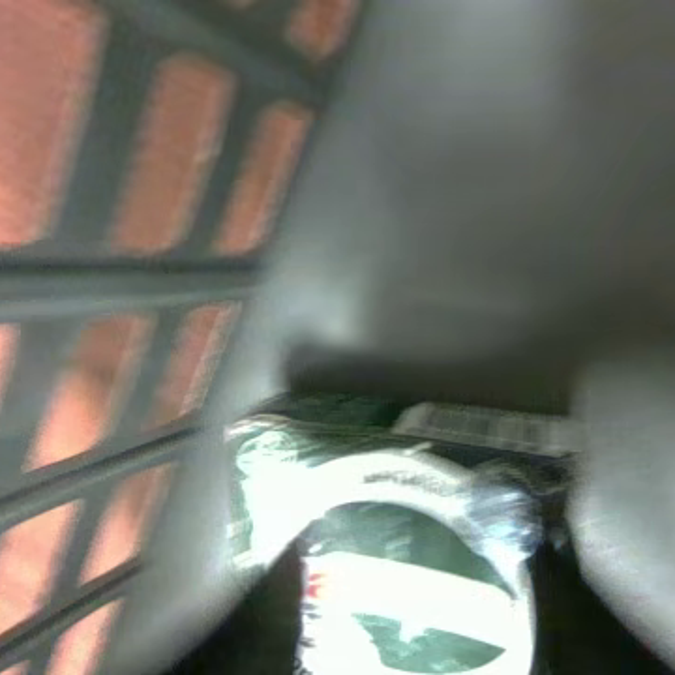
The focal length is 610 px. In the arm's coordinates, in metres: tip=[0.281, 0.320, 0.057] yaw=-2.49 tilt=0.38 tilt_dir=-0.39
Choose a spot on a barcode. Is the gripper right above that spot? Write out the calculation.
Barcode: pixel (516, 432)
Going straight down, the gripper lands at: (412, 546)
Offset right in the image ~ 0.015 m
Offset up in the image ~ 0.014 m
Image right, in the arm's axes = (cos(yaw), sin(yaw)) = (cos(-2.49), sin(-2.49)) = (-0.795, -0.606)
Image up, in the arm's axes = (-sin(yaw), cos(yaw)) = (0.606, -0.795)
Move = offset right * image right + offset up * image up = 0.015 * (-0.795, -0.606) + 0.014 * (0.606, -0.795) = (-0.003, -0.020) m
New position = tip + move = (0.281, 0.320) + (-0.003, -0.020) = (0.278, 0.300) m
Distance to move = sqrt((-0.003)**2 + (-0.020)**2) = 0.02022 m
Lined up (within 0.02 m)? 0.02022 >= 0.02, so no
